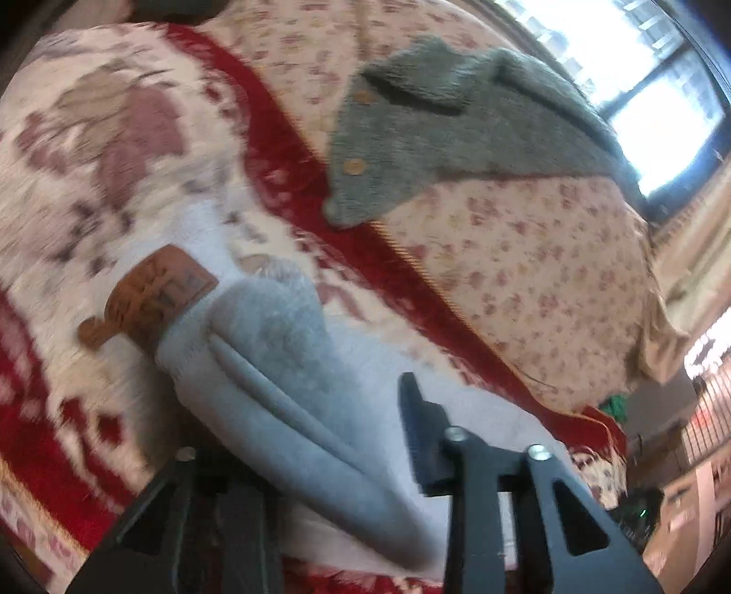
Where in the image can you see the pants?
(293, 393)

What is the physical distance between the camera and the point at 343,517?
0.07 meters

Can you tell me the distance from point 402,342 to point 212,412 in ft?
0.91

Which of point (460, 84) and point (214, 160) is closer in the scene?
point (214, 160)

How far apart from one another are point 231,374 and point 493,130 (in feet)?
1.62

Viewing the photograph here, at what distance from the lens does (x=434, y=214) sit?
1.394 ft

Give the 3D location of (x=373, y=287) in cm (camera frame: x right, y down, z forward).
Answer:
(1.4, -2.8, 39.4)

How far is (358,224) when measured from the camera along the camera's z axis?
39.3 centimetres

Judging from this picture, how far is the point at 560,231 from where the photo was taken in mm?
457

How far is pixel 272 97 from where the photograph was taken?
320mm

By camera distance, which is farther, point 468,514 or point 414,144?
point 414,144

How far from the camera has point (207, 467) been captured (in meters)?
0.06

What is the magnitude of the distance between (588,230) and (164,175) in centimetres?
73.0

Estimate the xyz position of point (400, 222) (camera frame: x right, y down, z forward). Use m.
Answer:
(0.058, -0.131, 0.419)

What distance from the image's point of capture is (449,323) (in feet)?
1.53

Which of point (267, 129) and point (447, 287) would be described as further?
point (447, 287)

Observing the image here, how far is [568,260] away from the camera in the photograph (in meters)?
0.48

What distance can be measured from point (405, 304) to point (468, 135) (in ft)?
0.96

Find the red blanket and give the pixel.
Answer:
(51, 441)
